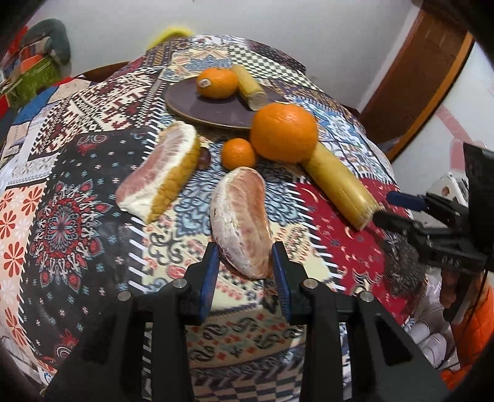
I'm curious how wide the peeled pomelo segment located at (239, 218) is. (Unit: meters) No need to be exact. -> 0.04 meters
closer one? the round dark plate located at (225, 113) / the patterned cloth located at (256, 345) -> Closer: the patterned cloth
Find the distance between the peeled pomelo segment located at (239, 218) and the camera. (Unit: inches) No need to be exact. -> Its depth is about 5 inches.
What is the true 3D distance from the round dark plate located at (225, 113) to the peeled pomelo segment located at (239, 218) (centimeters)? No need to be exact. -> Straight line: 18 centimeters.
